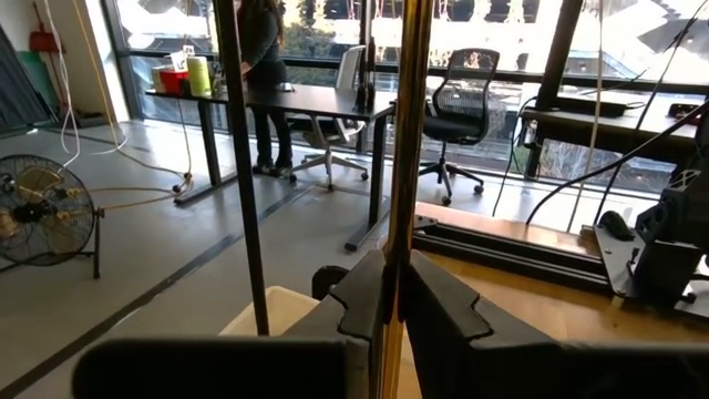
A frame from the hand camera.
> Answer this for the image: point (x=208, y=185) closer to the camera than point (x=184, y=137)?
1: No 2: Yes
2
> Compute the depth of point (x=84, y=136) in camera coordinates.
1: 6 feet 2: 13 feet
2
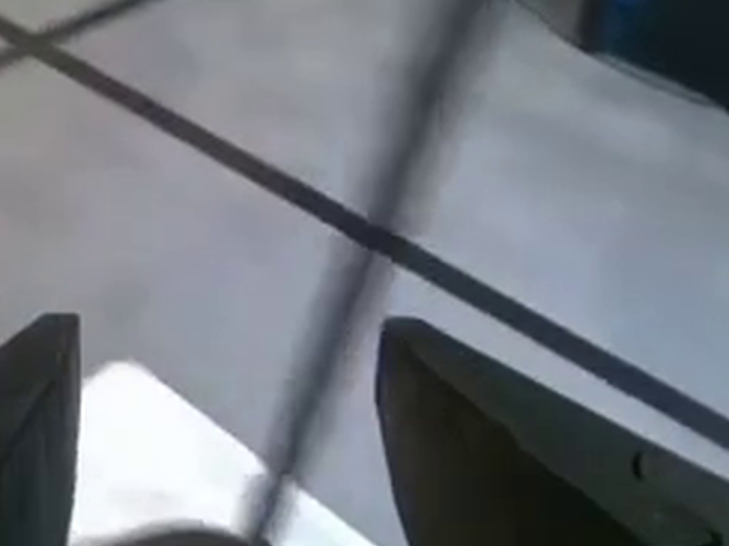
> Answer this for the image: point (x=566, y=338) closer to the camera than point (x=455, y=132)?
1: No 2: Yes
2
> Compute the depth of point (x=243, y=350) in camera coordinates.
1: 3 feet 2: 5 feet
2
